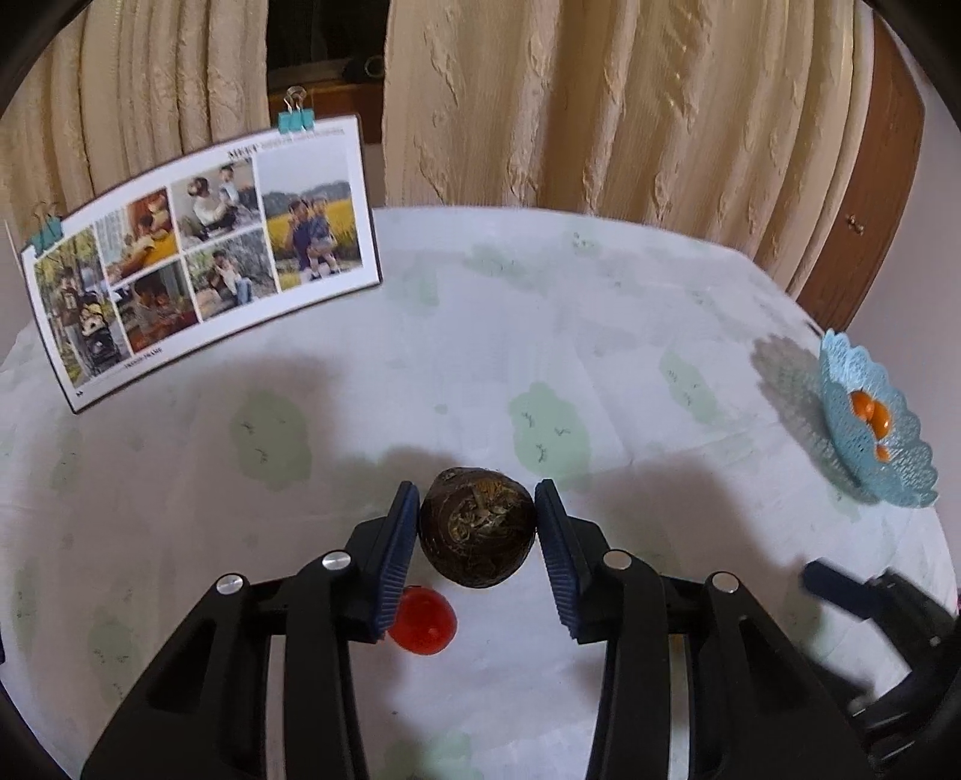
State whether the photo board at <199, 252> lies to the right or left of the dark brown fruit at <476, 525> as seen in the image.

Left

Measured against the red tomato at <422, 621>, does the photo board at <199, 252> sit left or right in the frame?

Left

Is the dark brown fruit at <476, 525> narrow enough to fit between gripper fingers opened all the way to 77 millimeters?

Yes

